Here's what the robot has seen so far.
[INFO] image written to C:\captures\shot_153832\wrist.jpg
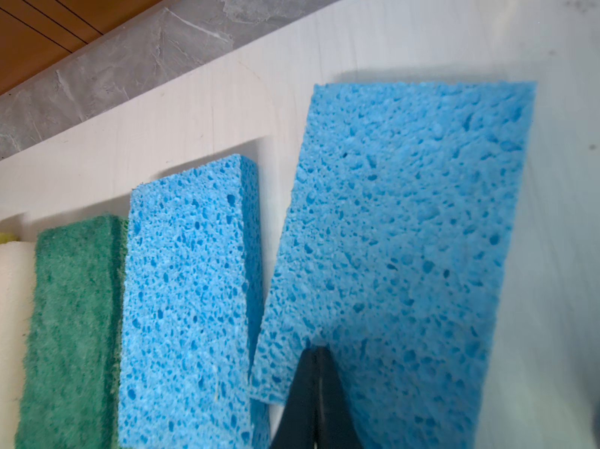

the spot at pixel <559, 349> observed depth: 76 mm.
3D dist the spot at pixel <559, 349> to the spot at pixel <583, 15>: 109 mm.
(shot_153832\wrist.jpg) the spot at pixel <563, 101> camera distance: 82 mm.
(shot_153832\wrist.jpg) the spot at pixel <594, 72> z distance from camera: 79 mm.
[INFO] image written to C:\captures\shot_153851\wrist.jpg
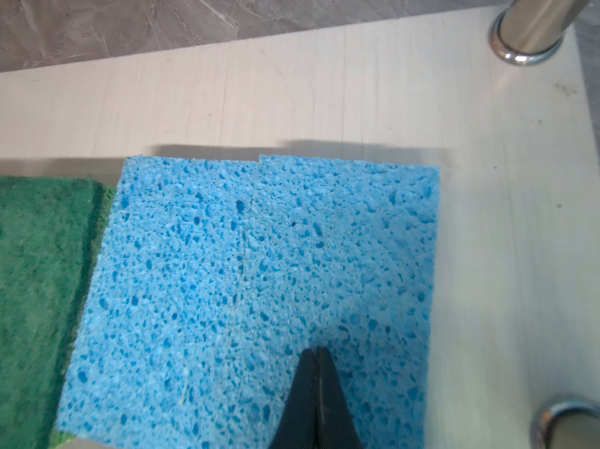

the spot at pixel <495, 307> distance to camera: 100 mm.
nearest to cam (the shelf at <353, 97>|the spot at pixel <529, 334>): The spot at pixel <529, 334>.
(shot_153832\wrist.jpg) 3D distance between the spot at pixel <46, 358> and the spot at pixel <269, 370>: 147 mm.
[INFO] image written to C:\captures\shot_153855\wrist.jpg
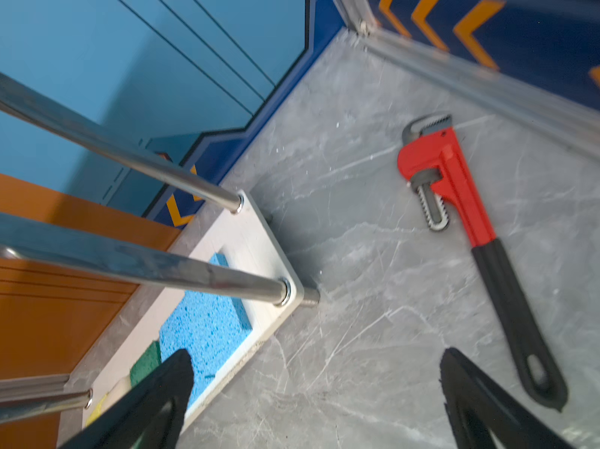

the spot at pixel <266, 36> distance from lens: 463 mm.
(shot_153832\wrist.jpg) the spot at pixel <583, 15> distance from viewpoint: 82 mm.
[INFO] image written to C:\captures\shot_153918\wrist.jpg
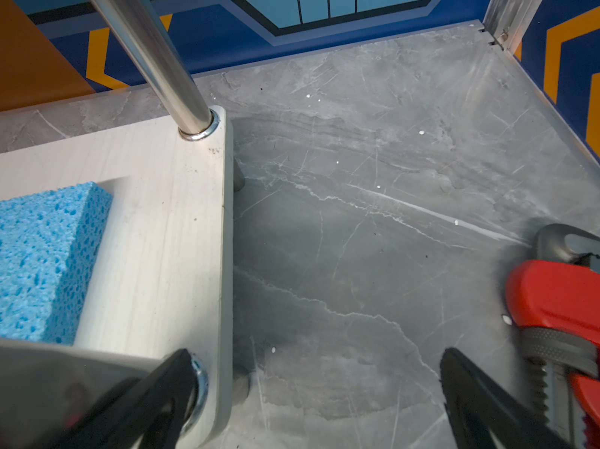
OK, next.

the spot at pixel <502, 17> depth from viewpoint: 305 mm.
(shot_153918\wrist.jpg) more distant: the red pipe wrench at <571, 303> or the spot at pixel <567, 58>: The spot at pixel <567, 58>.
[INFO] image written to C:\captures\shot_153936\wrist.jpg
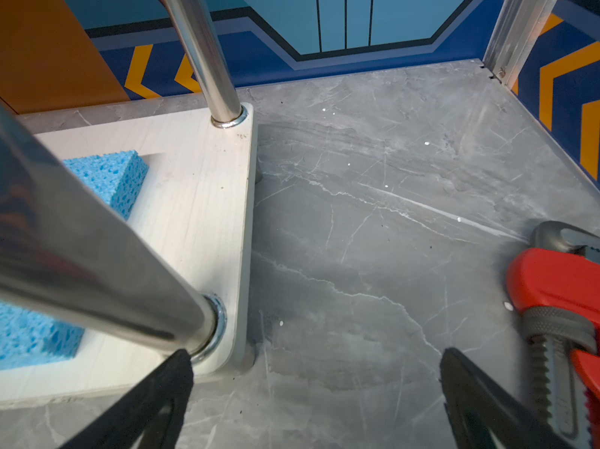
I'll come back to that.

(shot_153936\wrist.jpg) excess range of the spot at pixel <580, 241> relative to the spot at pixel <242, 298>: 25 mm.
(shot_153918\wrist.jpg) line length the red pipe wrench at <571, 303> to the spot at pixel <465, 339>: 60 mm.
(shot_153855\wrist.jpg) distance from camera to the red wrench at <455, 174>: 256 mm.
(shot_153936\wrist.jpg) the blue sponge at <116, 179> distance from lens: 167 mm.
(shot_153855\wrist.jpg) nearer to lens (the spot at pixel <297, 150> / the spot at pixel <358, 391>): The spot at pixel <358, 391>.
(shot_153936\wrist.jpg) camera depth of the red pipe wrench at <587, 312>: 133 mm.
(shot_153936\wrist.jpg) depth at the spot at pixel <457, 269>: 183 mm.
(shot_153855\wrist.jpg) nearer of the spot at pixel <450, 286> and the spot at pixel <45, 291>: The spot at pixel <450, 286>.
